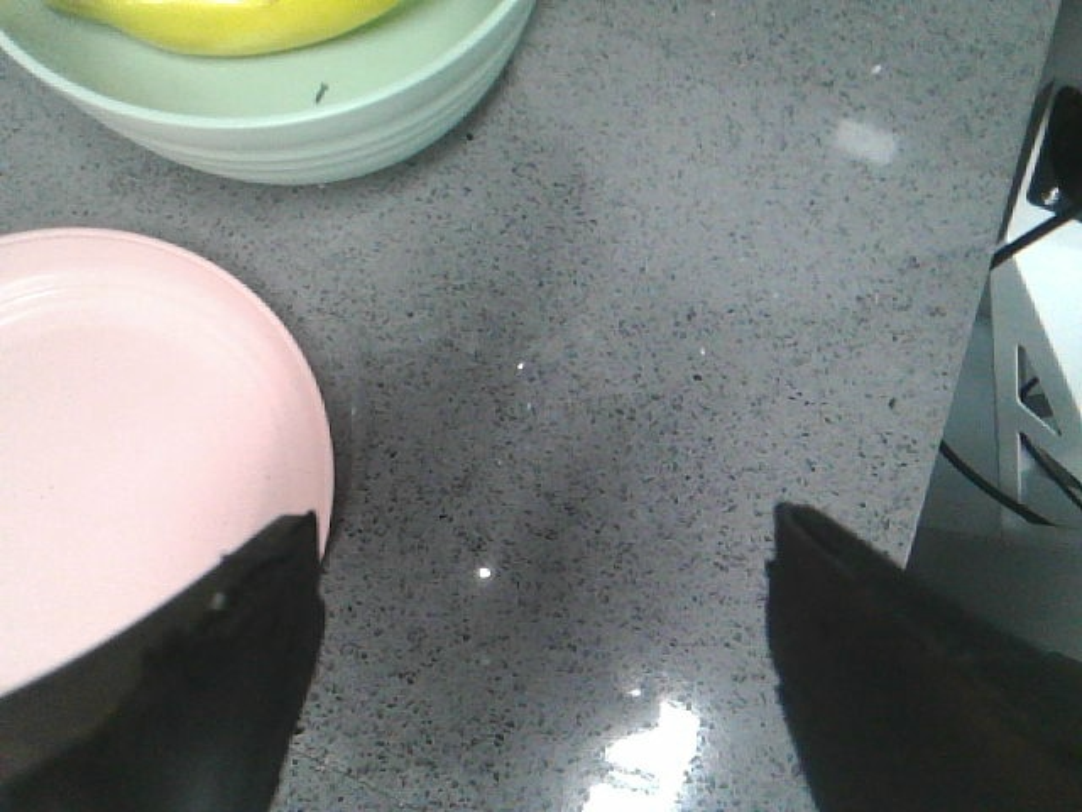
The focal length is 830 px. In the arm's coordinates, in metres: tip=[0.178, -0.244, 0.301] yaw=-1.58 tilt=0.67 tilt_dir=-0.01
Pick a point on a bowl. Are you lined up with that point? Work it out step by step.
Bowl: at (340, 109)
Going straight down, the gripper lands at: (517, 630)
Offset right in the picture ≈ -0.056 m
Offset up in the picture ≈ 0.136 m
Picture right, in the arm's axes = (cos(yaw), sin(yaw)) = (cos(-1.58), sin(-1.58)) = (-0.009, -1.000)
Picture up, in the arm's axes = (-sin(yaw), cos(yaw)) = (1.000, -0.009)
Move = offset right × picture right + offset up × picture up = -0.056 × (-0.009, -1.000) + 0.136 × (1.000, -0.009) = (0.137, 0.055) m
New position = tip + move = (0.178, -0.244) + (0.137, 0.055) = (0.315, -0.189) m
Length of the move = √(0.137² + 0.055²) = 0.148 m
Lined up (within 0.02 m)? 0.148 ≥ 0.02, so no
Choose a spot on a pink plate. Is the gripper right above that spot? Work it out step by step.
Pink plate: at (163, 418)
Going straight down, the gripper lands at: (517, 630)
Offset right in the picture ≈ -0.130 m
Offset up in the picture ≈ 0.070 m
Picture right, in the arm's axes = (cos(yaw), sin(yaw)) = (cos(-1.58), sin(-1.58)) = (-0.009, -1.000)
Picture up, in the arm's axes = (-sin(yaw), cos(yaw)) = (1.000, -0.009)
Move = offset right × picture right + offset up × picture up = -0.130 × (-0.009, -1.000) + 0.070 × (1.000, -0.009) = (0.071, 0.129) m
New position = tip + move = (0.178, -0.244) + (0.071, 0.129) = (0.249, -0.115) m
Length of the move = √(0.071² + 0.129²) = 0.147 m
Lined up (within 0.02 m)? 0.147 ≥ 0.02, so no
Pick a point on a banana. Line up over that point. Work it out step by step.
Banana: at (186, 26)
Going straight down, the gripper lands at: (517, 630)
Offset right in the picture ≈ -0.131 m
Offset up in the picture ≈ 0.210 m
Picture right, in the arm's axes = (cos(yaw), sin(yaw)) = (cos(-1.58), sin(-1.58)) = (-0.009, -1.000)
Picture up, in the arm's axes = (-sin(yaw), cos(yaw)) = (1.000, -0.009)
Move = offset right × picture right + offset up × picture up = -0.131 × (-0.009, -1.000) + 0.210 × (1.000, -0.009) = (0.211, 0.129) m
New position = tip + move = (0.178, -0.244) + (0.211, 0.129) = (0.389, -0.115) m
Length of the move = √(0.211² + 0.129²) = 0.247 m
Lined up already (within 0.02 m)? 0.247 ≥ 0.02, so no
